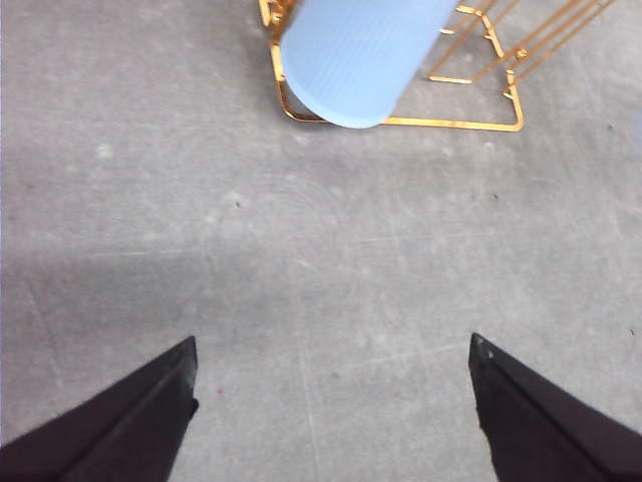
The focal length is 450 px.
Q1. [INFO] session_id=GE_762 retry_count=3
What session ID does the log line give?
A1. GE_762

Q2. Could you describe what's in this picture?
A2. A light blue, cup-like object sits at a gold wire rack at the top of a scuffed grey surface, with two dark gripper fingers reaching in from the bottom corners.

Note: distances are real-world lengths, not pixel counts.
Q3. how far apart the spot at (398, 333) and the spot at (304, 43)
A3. About 19.1 centimetres.

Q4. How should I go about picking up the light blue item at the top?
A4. Grip it gently around its sides and draw it clear of the gold wires without tugging the frame along.

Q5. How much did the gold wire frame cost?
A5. The photo can't tell me its price.

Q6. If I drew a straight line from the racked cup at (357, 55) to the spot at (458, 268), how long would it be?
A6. About 17.4 centimetres.

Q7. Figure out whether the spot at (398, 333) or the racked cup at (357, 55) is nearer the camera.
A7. The racked cup at (357, 55).

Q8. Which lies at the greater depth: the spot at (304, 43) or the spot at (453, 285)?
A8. The spot at (453, 285).

